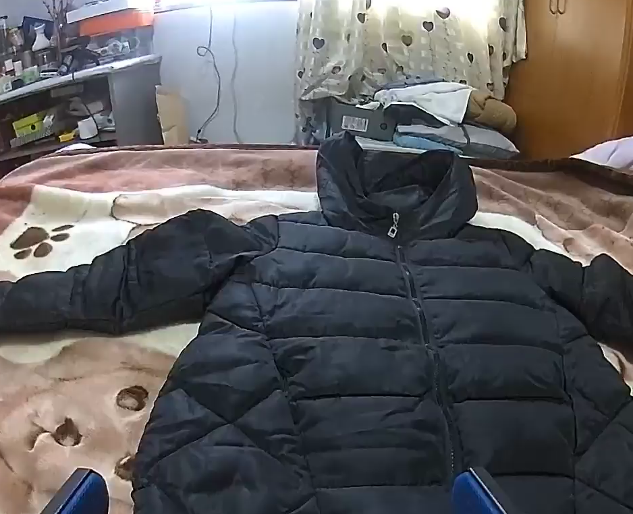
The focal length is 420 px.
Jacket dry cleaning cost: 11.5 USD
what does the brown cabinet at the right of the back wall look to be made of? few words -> Brown wood
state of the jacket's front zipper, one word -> closed
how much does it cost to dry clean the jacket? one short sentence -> Dry cleaning the jacket costs 11.5 USD.
quick q: the black quilted puffer jacket located at (389, 363) under 0.49 m from the cam? True or false? -> True.
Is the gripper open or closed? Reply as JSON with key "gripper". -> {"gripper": "open"}
